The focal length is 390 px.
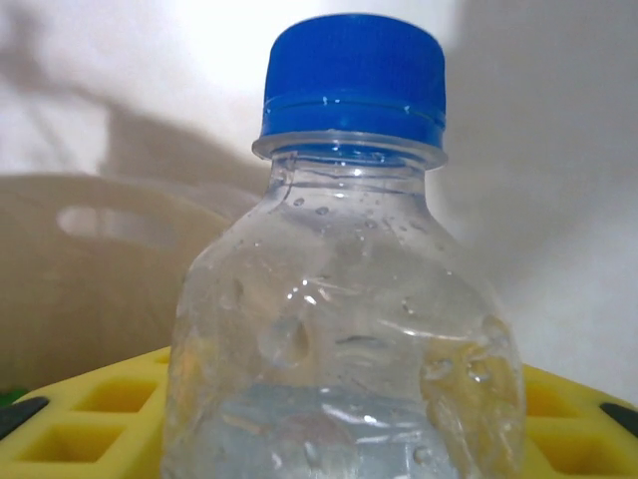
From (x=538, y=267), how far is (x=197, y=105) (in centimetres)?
39.7

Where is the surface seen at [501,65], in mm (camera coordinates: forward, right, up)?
(325, 155, 145)

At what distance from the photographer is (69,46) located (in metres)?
0.335

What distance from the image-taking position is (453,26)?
31.2 cm

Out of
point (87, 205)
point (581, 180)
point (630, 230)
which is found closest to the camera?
point (87, 205)

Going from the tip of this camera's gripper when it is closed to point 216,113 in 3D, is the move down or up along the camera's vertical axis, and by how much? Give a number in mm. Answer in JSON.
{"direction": "up", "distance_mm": 145}

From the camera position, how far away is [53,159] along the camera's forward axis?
0.392 metres

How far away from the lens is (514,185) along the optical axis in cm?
38.2

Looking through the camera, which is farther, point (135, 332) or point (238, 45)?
point (135, 332)

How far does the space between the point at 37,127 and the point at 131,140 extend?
0.091 meters

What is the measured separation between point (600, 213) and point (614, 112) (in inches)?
4.09

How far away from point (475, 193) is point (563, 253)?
132mm

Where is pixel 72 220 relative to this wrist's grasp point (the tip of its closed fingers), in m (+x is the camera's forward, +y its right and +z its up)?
(0.204, -0.191, 0.043)

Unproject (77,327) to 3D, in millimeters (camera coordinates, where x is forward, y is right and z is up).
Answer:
(355, -221, -83)

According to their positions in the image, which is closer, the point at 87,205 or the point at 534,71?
the point at 87,205

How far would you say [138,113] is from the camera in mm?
364

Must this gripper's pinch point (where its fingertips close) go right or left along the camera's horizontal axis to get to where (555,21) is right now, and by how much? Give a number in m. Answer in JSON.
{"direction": "right", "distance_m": 0.188}

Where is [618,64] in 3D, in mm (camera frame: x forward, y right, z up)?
(320, 249, 143)

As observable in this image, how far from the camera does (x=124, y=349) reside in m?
0.386

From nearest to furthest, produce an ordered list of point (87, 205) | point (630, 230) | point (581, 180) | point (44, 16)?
point (87, 205) < point (44, 16) < point (581, 180) < point (630, 230)

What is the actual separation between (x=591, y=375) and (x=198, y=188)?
1.840ft

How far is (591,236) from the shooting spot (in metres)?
0.408

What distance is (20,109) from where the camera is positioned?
36.6cm

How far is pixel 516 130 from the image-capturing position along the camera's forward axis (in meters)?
0.353

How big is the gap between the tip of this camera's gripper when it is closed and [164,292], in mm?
303
